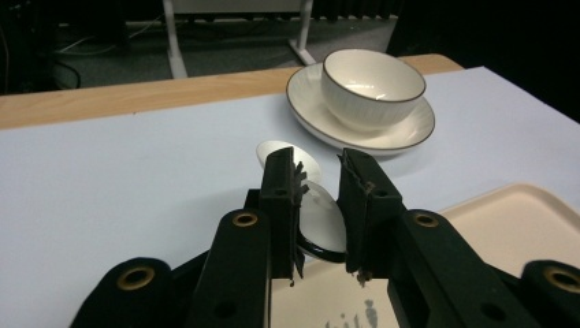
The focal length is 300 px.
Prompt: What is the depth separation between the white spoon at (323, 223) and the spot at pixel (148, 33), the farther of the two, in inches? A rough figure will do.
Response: 69 in

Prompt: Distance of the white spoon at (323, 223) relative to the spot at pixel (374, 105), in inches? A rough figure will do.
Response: 9 in

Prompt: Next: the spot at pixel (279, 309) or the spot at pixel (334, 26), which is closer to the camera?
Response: the spot at pixel (279, 309)

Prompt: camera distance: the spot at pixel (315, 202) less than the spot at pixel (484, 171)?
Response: yes

